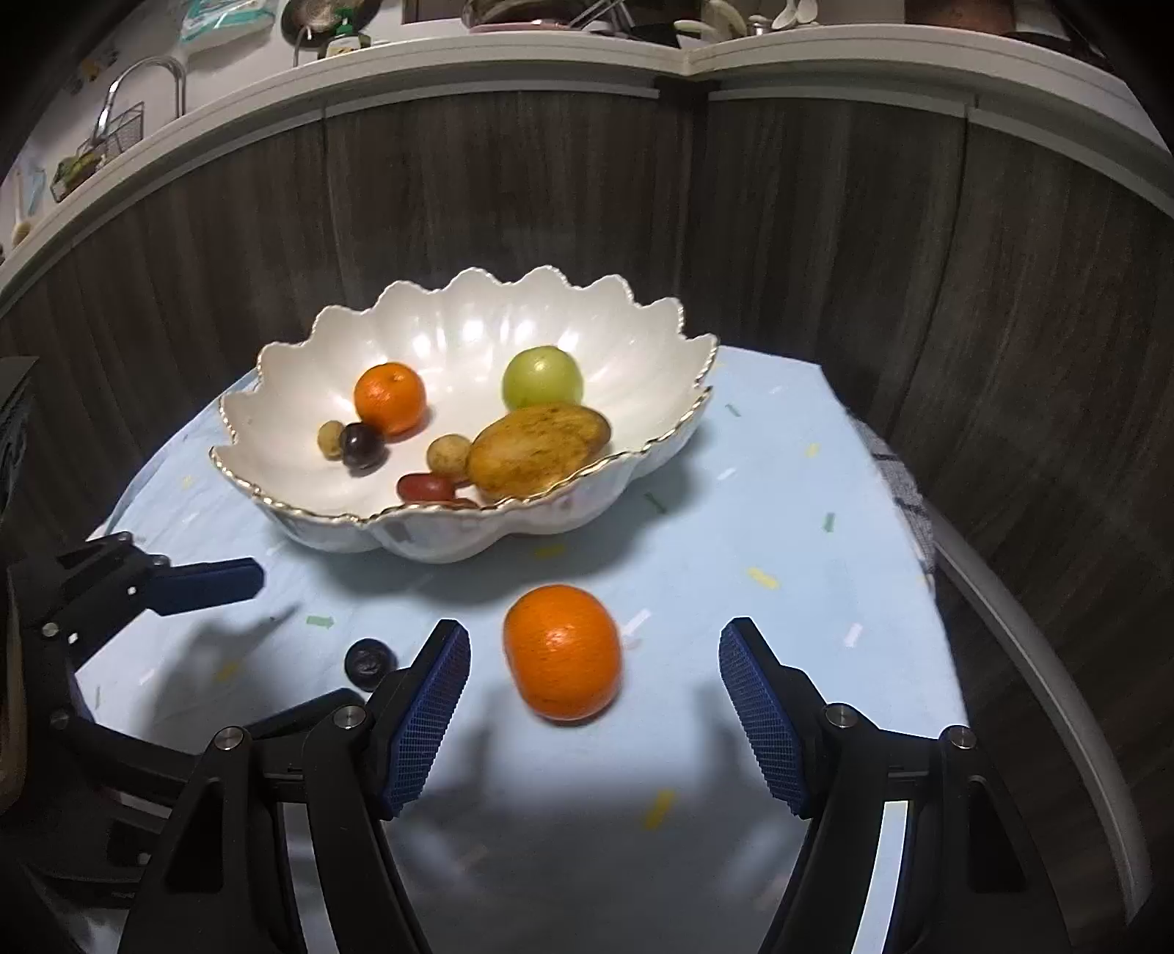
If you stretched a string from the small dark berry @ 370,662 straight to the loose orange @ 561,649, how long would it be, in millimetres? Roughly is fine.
82 millimetres
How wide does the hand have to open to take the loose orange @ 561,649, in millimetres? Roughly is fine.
36 millimetres
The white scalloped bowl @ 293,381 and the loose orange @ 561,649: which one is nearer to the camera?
the loose orange
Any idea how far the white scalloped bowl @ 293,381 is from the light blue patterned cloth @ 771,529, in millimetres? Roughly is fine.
307 millimetres
